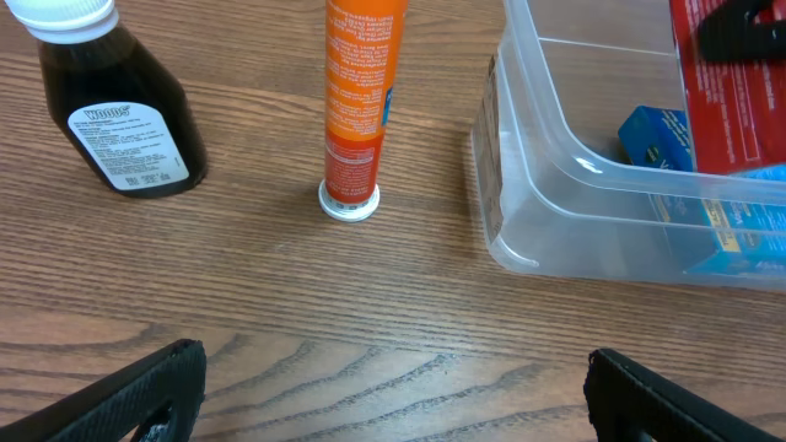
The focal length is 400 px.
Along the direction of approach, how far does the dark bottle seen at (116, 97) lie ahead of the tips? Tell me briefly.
9.1 centimeters from the fingertips.
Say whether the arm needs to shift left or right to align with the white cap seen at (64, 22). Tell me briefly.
Going by the photo, left.
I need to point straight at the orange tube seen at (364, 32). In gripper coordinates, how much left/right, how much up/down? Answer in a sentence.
Go 0.9 centimeters left and 7.1 centimeters up.
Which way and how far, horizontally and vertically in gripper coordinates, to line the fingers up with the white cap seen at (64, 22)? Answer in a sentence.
Move 10.9 centimeters left and 7.4 centimeters up.
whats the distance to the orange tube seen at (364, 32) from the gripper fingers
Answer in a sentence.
I estimate 9.9 centimeters.
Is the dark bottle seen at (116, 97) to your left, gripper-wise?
Yes.
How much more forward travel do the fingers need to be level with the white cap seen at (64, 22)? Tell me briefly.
Roughly 7.5 centimeters.
